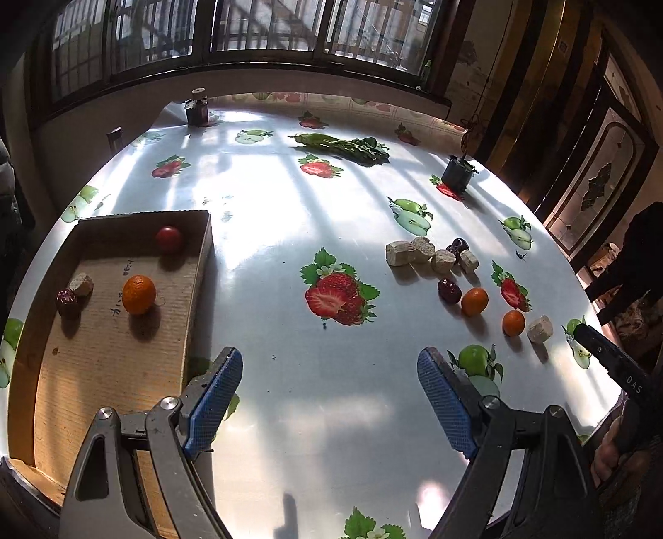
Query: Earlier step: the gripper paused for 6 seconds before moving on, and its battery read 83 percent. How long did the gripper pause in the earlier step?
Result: It paused for 6 seconds.
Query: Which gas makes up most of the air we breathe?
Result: Nitrogen.
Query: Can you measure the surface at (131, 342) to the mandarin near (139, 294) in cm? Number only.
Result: 4.3
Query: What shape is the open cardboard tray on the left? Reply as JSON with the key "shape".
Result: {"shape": "rectangular"}
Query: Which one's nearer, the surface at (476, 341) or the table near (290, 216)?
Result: surface at (476, 341)
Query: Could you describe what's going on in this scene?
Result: A gripper with two blue-padded jaws is reaching over a shiny table covering printed with strawberries and other fruit. A cardboard tray on the left holds a few items, while more round fruit-like objects and pale chunks lie on the right, with a bunch of green leaves farther back. Sunlight comes in through barred windows behind the table.
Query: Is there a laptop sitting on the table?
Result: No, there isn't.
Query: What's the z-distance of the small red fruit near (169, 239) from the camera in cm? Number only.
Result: 22.1
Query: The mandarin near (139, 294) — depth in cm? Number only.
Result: 17.3
